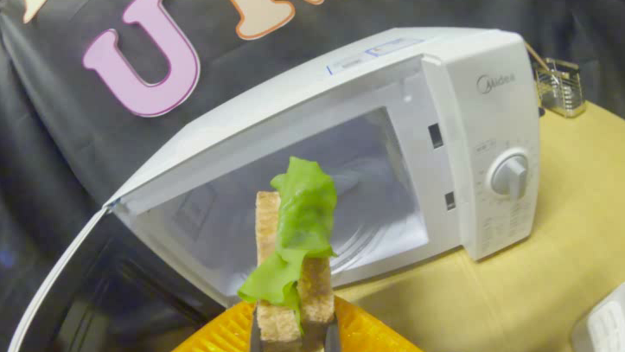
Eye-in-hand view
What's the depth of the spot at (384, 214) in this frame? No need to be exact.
roughly 14 in

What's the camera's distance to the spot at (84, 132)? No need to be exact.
roughly 21 in

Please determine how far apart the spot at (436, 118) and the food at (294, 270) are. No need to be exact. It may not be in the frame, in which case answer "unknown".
roughly 7 in

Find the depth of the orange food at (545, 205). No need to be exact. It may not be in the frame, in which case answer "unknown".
unknown

